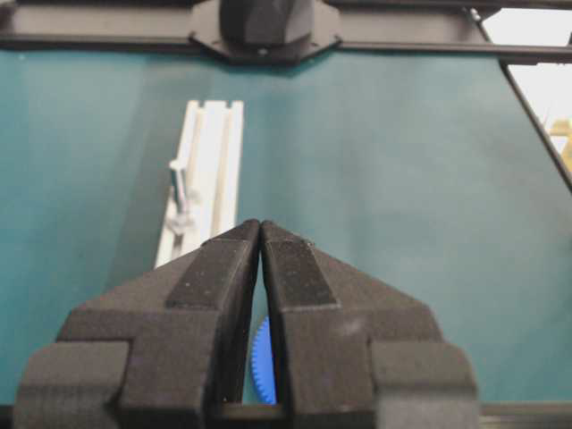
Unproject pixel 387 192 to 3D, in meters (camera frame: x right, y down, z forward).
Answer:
(0.101, -0.017, 0.515)

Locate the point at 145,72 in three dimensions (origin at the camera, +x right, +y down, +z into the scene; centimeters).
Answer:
(-15.3, -16.2, 66.7)

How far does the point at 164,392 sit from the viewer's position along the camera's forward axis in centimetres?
7.6

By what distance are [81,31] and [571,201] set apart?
0.602 meters

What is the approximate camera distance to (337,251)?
46.7 cm

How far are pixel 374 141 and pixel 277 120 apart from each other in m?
0.104

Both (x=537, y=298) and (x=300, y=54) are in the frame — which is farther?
(x=300, y=54)

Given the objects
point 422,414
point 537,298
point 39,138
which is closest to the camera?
point 422,414

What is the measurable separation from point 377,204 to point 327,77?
22.3 centimetres

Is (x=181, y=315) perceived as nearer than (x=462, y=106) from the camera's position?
Yes

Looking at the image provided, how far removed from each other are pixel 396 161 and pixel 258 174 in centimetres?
13.4

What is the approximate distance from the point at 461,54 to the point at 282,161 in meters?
0.309

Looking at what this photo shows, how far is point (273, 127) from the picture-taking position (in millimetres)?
587

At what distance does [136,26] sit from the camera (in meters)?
0.741

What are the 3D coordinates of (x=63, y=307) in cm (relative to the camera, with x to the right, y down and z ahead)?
(-15.8, 7.1, 42.2)

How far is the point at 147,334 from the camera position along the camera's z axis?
0.290ft

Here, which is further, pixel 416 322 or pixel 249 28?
pixel 249 28

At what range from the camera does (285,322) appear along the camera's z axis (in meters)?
0.096

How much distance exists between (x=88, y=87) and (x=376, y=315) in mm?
616

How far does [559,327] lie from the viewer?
41.5cm

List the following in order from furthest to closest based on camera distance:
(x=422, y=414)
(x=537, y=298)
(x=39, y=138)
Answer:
(x=39, y=138)
(x=537, y=298)
(x=422, y=414)

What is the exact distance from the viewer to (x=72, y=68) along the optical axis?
67.4 cm

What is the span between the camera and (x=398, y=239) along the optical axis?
47.5 cm
